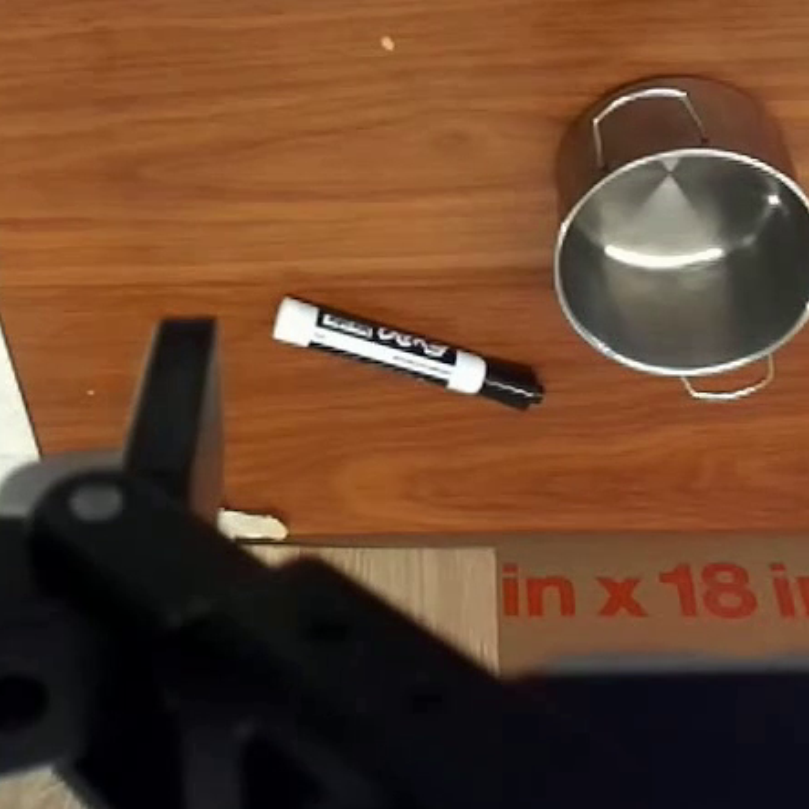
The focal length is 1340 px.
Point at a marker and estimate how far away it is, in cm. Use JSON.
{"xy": [311, 327], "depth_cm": 58.1}
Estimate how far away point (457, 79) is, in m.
0.523
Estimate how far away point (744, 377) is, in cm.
59.3
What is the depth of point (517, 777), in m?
0.074
